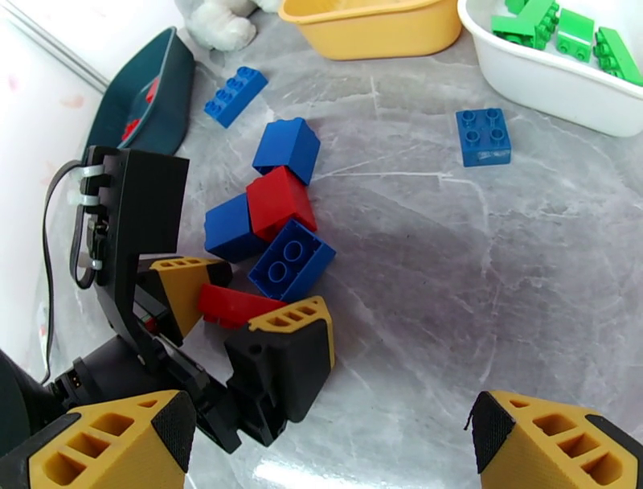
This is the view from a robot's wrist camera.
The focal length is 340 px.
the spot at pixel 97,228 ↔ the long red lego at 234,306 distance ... 10.0 centimetres
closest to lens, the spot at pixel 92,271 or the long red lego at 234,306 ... the spot at pixel 92,271
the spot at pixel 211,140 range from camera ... 31.4 centimetres
